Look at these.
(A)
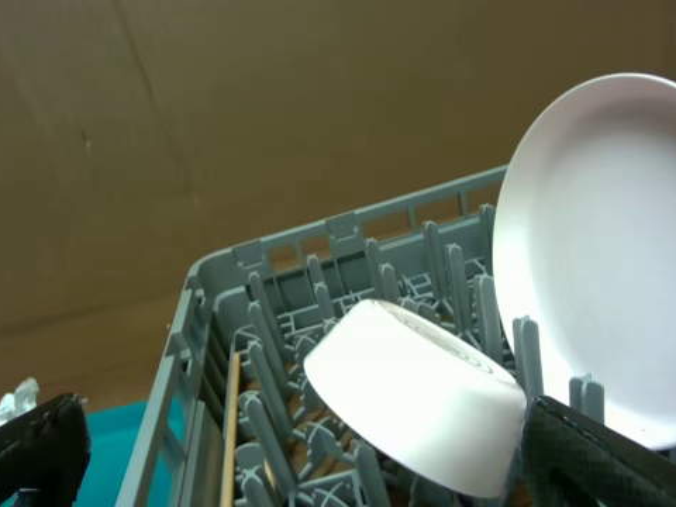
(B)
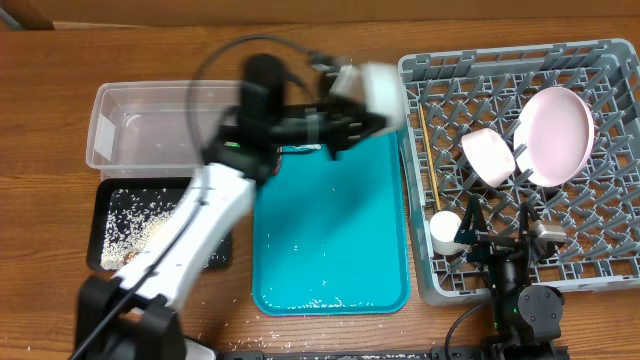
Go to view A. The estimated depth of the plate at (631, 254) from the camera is 10 inches.
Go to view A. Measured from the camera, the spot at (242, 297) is 17 inches away.
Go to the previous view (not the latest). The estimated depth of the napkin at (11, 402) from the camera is 14 inches.
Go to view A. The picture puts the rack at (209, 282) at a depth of 17 inches.
